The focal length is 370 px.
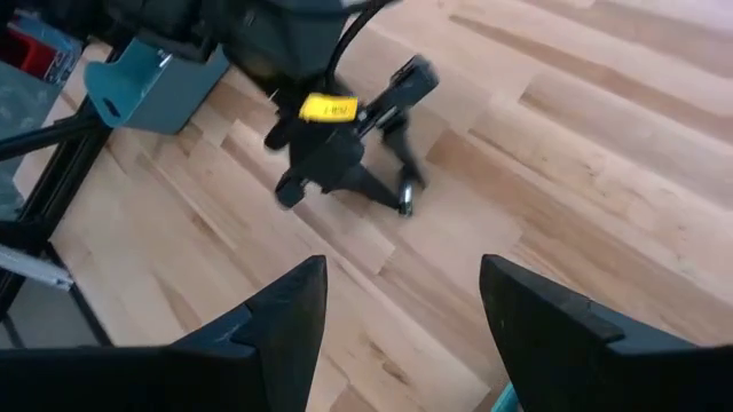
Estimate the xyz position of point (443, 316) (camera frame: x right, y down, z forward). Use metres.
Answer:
(0.065, 0.102, 0.341)

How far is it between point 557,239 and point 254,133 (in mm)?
362

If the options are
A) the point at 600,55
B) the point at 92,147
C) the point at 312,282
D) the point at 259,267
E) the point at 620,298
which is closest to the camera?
the point at 312,282

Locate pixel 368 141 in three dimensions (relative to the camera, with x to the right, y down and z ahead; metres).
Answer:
(-0.006, -0.069, 0.399)

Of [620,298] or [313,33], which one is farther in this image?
[620,298]

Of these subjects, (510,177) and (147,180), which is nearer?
(510,177)

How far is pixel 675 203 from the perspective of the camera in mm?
285

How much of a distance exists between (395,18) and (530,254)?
0.946ft

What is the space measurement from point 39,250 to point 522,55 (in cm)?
77.1

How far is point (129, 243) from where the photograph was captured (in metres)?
0.53

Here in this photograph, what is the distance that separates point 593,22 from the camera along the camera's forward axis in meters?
0.33

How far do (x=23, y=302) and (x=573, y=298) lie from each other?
2.742ft

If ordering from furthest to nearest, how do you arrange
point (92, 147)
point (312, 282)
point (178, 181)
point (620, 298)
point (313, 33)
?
point (92, 147) > point (178, 181) > point (620, 298) > point (313, 33) > point (312, 282)

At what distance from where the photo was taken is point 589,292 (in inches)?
11.78

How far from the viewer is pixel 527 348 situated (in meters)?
0.08

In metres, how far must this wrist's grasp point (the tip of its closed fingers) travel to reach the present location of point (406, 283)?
0.26

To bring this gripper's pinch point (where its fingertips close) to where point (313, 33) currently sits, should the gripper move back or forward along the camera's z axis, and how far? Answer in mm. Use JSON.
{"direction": "forward", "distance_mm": 116}

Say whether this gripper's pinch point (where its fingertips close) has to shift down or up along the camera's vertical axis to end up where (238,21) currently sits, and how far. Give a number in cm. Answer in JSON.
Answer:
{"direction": "up", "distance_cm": 12.5}

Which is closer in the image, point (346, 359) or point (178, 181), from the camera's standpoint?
point (346, 359)

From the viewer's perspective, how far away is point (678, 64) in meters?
0.30

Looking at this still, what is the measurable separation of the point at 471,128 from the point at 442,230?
0.335ft

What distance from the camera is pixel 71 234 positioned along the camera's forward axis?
58.8cm

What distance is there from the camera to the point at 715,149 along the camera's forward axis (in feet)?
0.92

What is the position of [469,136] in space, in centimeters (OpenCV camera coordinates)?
(9.2, -6.7, 35.7)

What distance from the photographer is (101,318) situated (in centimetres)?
52.9

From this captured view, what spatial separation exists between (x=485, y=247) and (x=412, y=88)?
0.15 meters

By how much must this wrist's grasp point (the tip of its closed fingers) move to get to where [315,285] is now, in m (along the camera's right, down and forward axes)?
(-0.024, 0.001, -0.020)
